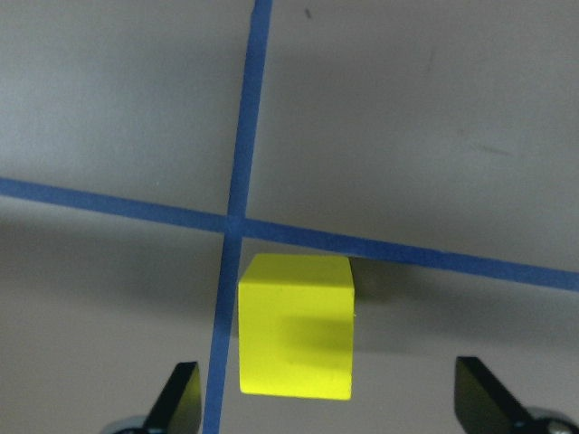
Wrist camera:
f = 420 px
How far away does the point at x=564, y=75 sit from the point where this was shot?
about 200mm
How far away does the point at x=408, y=294 sit from the point where this was shot?
about 222mm
How far away does the point at x=220, y=79 sit from the point where this was shot?
about 214mm
